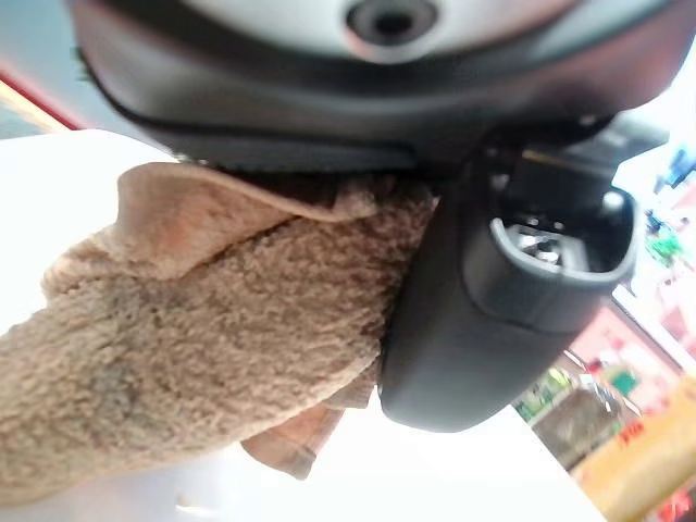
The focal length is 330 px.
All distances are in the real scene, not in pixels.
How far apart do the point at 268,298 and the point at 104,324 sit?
4.9 cm

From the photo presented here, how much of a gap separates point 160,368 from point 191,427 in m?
0.019

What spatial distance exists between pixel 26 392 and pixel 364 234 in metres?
0.104

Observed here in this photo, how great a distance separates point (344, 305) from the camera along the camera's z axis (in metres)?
0.076

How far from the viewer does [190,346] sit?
0.088 meters

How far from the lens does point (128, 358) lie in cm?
8.8

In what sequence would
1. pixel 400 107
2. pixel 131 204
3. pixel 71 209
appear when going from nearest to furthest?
1. pixel 400 107
2. pixel 131 204
3. pixel 71 209

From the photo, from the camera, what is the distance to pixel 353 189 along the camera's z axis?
69 mm

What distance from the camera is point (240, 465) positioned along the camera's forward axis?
0.531ft

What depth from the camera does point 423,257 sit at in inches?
2.75

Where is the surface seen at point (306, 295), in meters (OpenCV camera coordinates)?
(-0.013, 0.005, 0.075)

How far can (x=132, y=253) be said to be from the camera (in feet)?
0.272

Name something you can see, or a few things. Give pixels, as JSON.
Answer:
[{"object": "tan terry cloth", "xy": [195, 359]}]

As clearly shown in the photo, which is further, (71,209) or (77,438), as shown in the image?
(71,209)

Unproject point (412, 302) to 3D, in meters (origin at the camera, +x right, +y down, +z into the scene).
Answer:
(0.011, 0.006, 0.073)

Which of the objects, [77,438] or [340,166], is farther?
[77,438]

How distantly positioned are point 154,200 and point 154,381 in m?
0.050

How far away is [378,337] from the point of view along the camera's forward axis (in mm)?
82
